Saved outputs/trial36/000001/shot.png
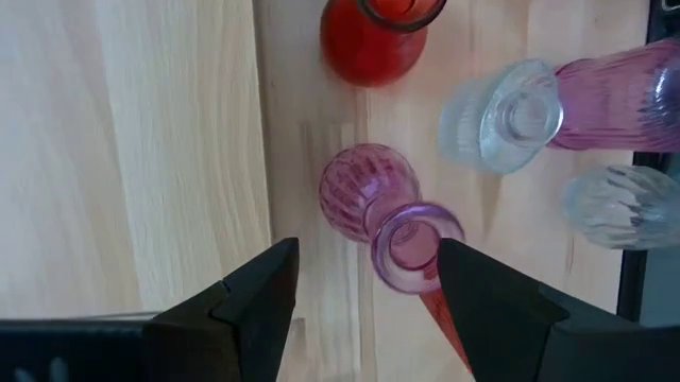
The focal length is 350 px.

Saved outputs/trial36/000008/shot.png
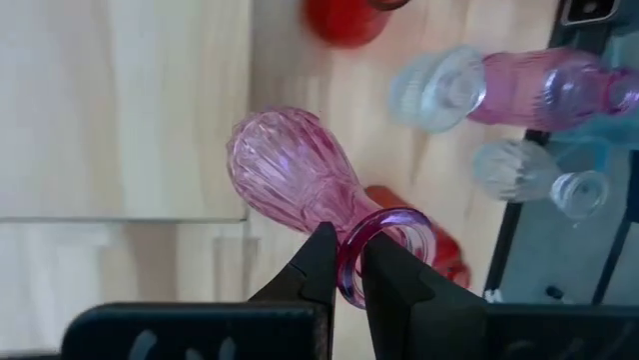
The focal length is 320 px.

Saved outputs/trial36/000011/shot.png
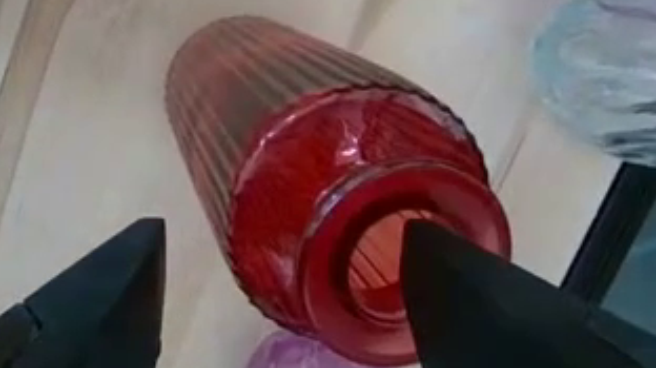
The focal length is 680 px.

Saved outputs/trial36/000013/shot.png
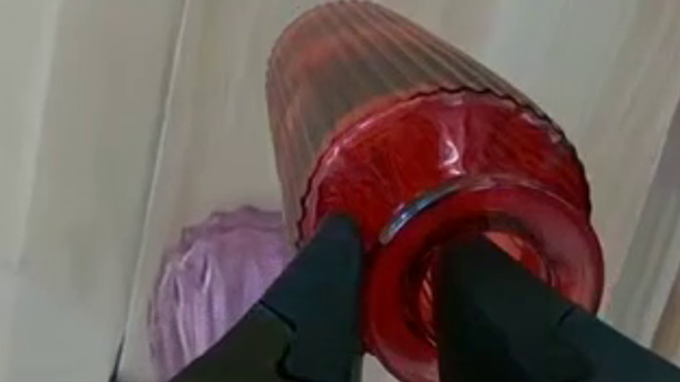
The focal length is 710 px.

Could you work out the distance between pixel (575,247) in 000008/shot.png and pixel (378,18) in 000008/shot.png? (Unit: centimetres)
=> 187.8 centimetres
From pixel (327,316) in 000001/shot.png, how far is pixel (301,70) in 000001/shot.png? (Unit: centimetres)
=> 19.3 centimetres
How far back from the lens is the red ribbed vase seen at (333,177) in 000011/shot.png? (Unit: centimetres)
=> 11.4 centimetres
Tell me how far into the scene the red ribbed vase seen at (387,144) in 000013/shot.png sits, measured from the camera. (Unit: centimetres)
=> 10.6 centimetres
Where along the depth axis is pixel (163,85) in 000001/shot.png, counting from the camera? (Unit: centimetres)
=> 19.9 centimetres
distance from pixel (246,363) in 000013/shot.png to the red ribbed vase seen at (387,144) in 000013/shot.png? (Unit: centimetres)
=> 5.0 centimetres
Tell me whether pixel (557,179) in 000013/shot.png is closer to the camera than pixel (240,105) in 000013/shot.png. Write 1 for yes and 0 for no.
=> 1
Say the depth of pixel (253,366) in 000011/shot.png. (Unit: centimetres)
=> 25.0 centimetres
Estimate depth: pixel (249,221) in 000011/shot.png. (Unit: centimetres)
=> 12.1 centimetres
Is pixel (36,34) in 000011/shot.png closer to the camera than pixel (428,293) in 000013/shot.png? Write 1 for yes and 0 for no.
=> 0
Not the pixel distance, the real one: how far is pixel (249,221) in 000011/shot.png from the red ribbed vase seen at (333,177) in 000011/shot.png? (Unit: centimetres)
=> 1.8 centimetres
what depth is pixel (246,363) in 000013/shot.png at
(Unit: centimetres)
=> 6.4 centimetres
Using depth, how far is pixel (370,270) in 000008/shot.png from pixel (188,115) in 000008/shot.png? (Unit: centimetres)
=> 19.3 centimetres
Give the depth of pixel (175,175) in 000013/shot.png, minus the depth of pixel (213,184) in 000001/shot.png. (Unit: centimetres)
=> 5.5 centimetres
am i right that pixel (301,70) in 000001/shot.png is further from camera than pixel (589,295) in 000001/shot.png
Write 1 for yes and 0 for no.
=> 0
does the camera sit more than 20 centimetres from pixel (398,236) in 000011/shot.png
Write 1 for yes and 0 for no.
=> 0
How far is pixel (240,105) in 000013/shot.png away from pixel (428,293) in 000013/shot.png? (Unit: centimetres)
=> 17.4 centimetres
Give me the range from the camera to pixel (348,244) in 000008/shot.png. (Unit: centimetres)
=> 9.8 centimetres
